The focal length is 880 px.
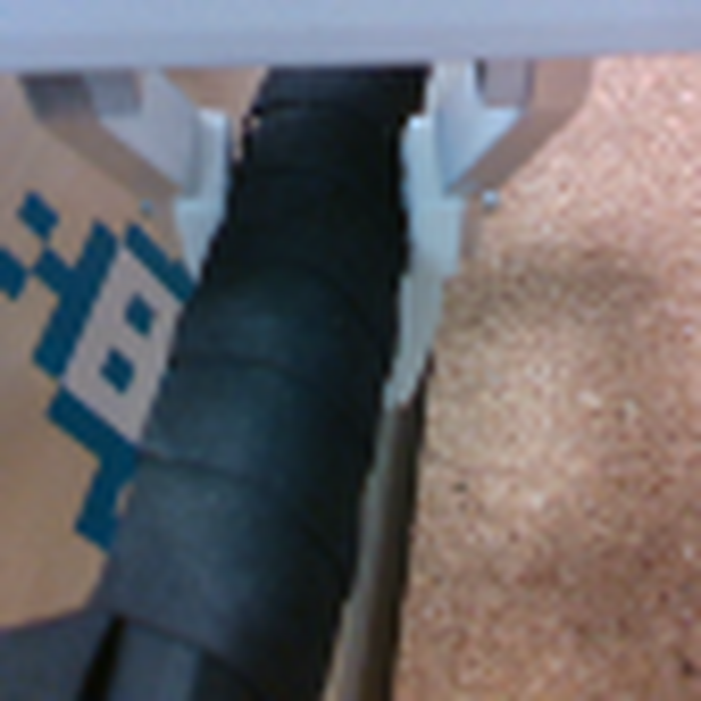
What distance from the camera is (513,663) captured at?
0.23 metres

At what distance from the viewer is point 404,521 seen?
0.30 m

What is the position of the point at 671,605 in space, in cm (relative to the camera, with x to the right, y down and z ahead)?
(7.8, 6.3, 22.1)

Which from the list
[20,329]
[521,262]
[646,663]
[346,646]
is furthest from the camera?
[521,262]

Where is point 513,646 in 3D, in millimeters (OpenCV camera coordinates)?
(40, 77, 230)

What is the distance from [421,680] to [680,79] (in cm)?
22.9

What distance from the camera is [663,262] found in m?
0.28

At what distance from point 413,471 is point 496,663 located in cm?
9.1

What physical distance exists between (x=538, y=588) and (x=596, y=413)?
0.06 metres

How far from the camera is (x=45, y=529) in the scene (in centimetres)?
14.1

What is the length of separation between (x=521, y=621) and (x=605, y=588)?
2.3 centimetres

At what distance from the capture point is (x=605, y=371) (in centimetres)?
26.8

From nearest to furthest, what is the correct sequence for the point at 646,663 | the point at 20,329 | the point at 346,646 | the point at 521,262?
the point at 20,329, the point at 646,663, the point at 346,646, the point at 521,262

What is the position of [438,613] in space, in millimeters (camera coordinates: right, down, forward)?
(22, 72, 243)

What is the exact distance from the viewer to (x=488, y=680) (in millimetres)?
227

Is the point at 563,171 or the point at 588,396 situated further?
the point at 563,171

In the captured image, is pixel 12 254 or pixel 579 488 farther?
pixel 579 488

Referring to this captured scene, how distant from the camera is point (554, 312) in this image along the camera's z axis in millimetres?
286

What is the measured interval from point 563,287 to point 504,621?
0.368ft

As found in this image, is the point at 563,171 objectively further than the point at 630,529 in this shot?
Yes

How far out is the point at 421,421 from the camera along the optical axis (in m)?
0.32

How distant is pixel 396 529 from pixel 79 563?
0.16m

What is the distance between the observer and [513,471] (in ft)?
0.85
